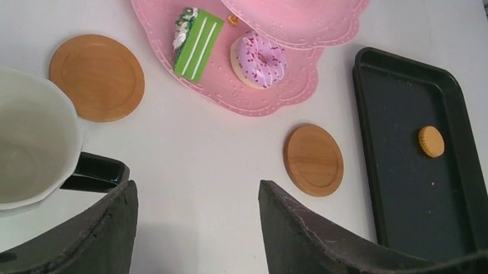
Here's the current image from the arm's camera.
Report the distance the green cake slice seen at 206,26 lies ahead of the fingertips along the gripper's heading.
About 24.4 centimetres.
